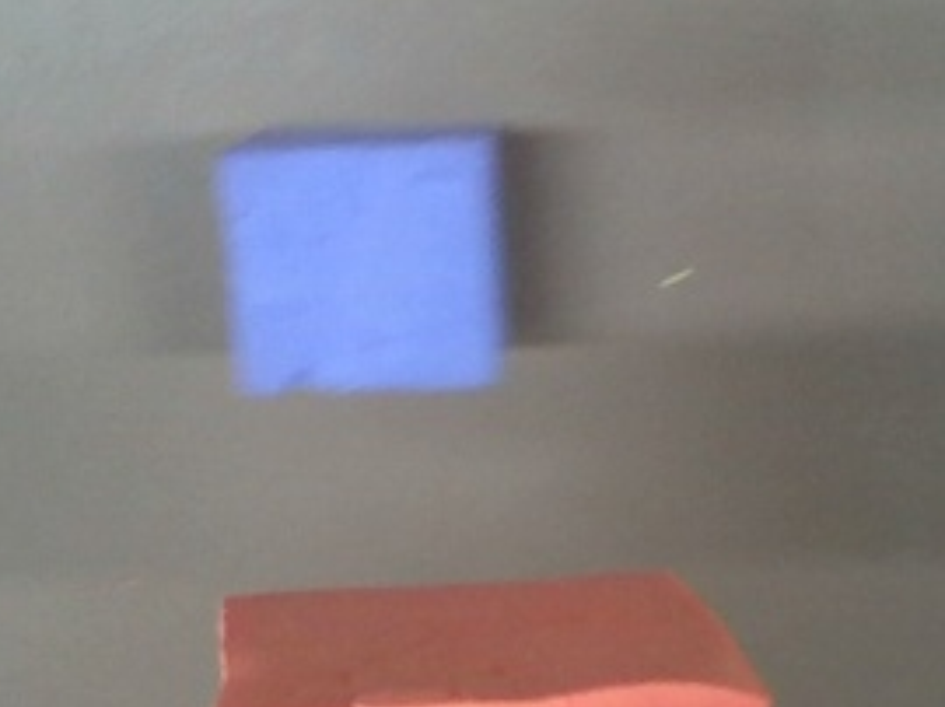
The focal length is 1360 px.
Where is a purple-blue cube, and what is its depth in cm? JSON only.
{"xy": [362, 232], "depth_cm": 32.0}
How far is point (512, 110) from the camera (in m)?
0.37
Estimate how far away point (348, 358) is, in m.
0.33
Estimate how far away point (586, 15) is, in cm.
36.4
